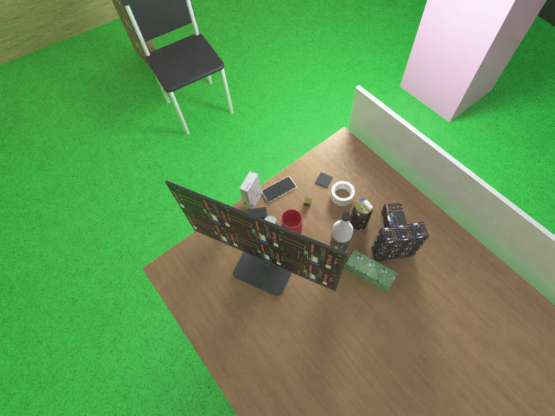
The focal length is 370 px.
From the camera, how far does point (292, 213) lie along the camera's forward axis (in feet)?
5.018

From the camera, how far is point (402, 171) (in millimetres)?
1746

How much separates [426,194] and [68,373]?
212.7cm

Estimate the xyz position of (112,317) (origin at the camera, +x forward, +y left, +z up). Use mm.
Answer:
(2184, 982, -648)

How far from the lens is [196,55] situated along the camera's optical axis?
2.532m

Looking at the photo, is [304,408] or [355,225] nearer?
[304,408]

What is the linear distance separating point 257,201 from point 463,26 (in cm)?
169.0

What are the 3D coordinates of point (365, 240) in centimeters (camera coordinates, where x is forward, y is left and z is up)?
(154.2, -37.1, -13.5)

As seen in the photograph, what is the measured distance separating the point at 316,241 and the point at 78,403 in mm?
1790

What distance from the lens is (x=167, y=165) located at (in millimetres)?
2679

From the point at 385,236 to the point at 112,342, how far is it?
1691 millimetres

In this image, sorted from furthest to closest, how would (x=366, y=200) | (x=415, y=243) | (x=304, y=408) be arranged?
(x=366, y=200)
(x=415, y=243)
(x=304, y=408)

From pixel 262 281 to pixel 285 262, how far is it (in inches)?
8.66

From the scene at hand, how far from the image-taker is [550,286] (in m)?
1.410

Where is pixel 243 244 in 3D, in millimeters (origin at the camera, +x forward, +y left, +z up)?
(1340, 125, -133)

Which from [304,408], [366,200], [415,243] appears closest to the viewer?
[304,408]

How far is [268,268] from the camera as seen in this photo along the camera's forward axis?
149.6 cm

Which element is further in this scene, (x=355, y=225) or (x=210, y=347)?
(x=355, y=225)

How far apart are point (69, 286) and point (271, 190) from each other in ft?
4.992

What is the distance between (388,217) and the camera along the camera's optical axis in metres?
1.505

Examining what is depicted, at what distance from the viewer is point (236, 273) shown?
4.901ft

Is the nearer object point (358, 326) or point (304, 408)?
point (304, 408)

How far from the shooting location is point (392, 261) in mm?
1493
